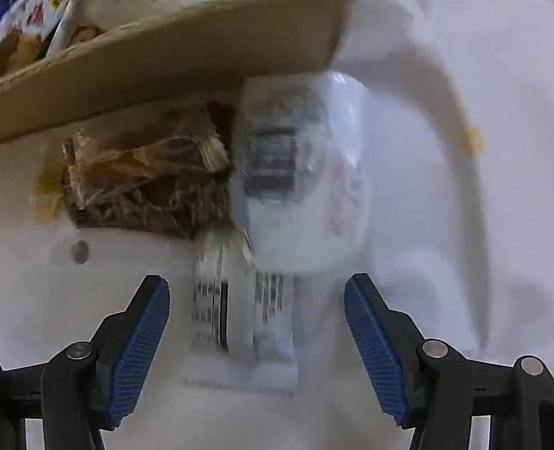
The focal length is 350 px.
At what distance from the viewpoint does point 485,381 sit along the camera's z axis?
0.070m

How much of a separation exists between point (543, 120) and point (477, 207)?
4.8cm

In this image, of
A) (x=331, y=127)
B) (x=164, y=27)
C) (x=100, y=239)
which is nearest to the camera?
(x=164, y=27)

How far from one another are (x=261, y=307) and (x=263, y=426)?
52 mm

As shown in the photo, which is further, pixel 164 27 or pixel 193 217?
pixel 193 217

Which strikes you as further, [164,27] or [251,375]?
[251,375]

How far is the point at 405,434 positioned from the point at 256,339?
0.072 metres

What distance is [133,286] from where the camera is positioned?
137 millimetres

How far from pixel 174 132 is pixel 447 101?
100 mm

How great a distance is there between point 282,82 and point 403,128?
0.047m

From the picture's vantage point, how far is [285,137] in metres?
0.109

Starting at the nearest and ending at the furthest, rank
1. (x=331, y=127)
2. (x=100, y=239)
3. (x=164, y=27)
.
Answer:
(x=164, y=27)
(x=331, y=127)
(x=100, y=239)

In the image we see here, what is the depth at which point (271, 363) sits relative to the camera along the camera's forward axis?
4.79 inches

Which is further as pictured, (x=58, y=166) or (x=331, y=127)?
(x=58, y=166)

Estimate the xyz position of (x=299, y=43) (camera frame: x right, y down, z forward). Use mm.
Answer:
(6, -46, 81)

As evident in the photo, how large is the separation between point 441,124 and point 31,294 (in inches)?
7.99

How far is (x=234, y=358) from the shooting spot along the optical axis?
12.2cm

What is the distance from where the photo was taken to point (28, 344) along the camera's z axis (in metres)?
0.145

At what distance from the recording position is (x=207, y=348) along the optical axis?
12.5 centimetres

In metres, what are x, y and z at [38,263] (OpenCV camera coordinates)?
(-0.118, 0.022, 0.145)

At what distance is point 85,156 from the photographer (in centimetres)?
11.6

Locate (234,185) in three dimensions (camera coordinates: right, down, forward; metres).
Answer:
(-0.014, -0.013, 0.112)

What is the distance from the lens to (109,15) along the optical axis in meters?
0.090
